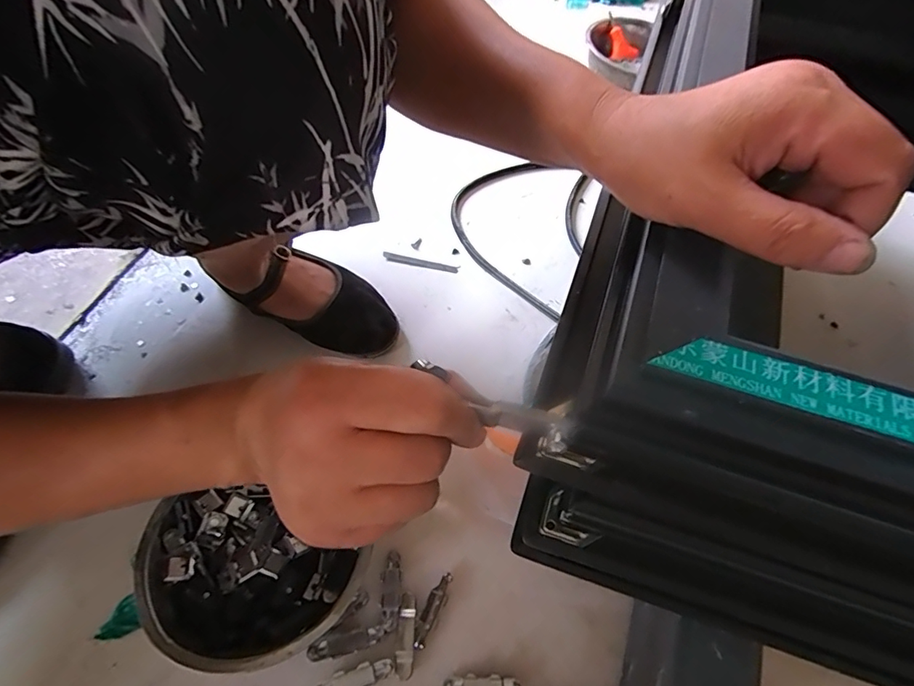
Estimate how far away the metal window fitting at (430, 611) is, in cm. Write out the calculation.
Endpoints: (449, 573), (413, 649)
True span ≈ 6.9 cm
Apparent span = √((449 - 413)² + (649 - 573)²) = 84 px
Focal length ≈ 480 px
Distance = focal length × true span / apparent span = 480 × 6.9 / 84 = 39.4 cm
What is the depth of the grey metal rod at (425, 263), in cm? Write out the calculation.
Endpoints: (383, 255), (458, 271)
True span ≈ 9.6 cm
Apparent span = √((458 - 383)² + (271 - 255)²) = 77 px
Distance = focal length × true span / apparent span = 480 × 9.6 / 77 = 59.8 cm
